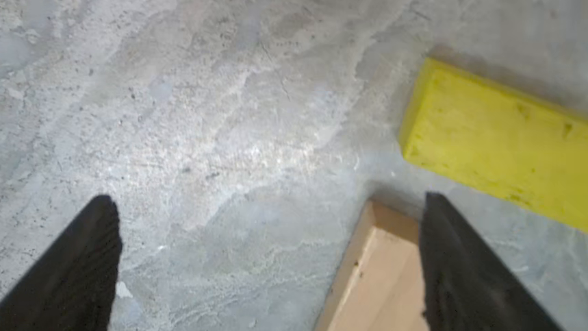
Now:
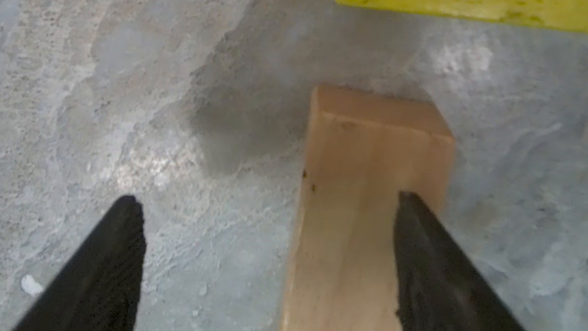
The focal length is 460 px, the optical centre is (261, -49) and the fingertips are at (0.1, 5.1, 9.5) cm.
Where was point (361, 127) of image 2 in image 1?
[400, 242]
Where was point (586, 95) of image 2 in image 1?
[547, 253]
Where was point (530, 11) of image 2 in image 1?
[525, 198]
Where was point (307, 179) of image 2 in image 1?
[357, 267]
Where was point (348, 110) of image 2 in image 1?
[392, 228]
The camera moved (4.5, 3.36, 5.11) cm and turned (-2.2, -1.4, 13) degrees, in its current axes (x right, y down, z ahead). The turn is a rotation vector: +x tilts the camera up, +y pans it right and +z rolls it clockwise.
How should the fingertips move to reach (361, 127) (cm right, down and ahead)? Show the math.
Match in image 1: (400, 242)
Lens distortion: small
With the camera's turn undone = (400, 242) rotated by (2.2, 1.4, -13) degrees = (468, 181)
Disparity in x = 468 - 361 = 107 px
Pixels from centre = 468 - 261 = 207 px
Depth = (focal length * move right - pixels from centre * move ahead) / disparity = (460 * 4.5 - 207 * 5.11) / 107 = (2070 - 1057.77) / 107 = 1012.23 / 107 = 9.5 cm
Right of the camera ≈ 2.1 cm
Down from the camera ≈ 3.3 cm
Offset = (right, down, depth) - fingertips = (2.1, 3.3, 9.5) - (0.1, 5.1, 9.5) = (2.0, -1.8, 0.0) cm
Would closing now pinch that exact spot? maybe
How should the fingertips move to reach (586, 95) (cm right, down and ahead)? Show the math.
Match in image 1: (547, 253)
Lens distortion: small, but non-square pixels can throw off triangulation
Depth ≈ 10.5 cm
Right of the camera ≈ 7.4 cm
Down from the camera ≈ 3.1 cm
Offset = (right, down, depth) - fingertips = (7.4, 3.1, 10.5) - (0.1, 5.1, 9.5) = (7.3, -2.0, 1.0) cm
Would closing now pinch that exact spot? no
